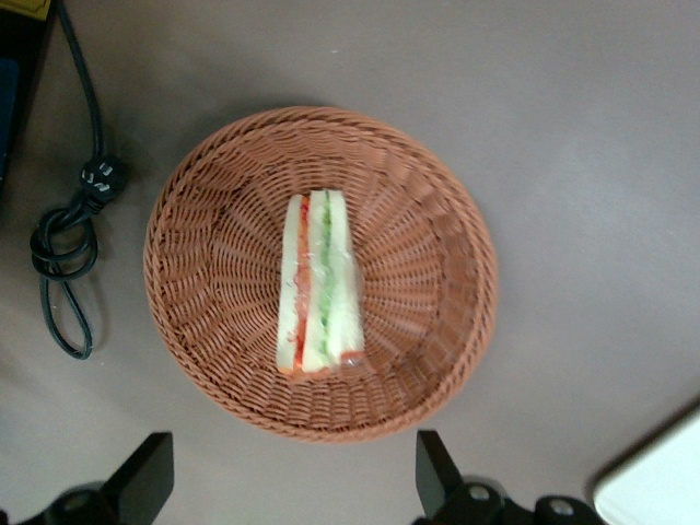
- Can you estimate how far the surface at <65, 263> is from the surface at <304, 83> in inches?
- 11.7 inches
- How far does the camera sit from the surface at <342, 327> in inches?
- 11.5 inches
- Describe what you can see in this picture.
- A sandwich with white bread and red and green fillings lies in a woven basket on a plain grey surface. A bundled black cable with a plug is on the left, and a white object with a dark edge is partly visible at the lower right. Two black gripper fingers show at the bottom edge.
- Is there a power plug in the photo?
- Yes, there is.
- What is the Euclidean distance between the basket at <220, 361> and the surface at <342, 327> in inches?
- 6.6 inches
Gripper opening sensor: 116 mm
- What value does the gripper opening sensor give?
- The gripper opening sensor reads 116 mm.
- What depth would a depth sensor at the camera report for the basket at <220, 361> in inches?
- 15.8 inches
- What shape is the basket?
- The basket is round.
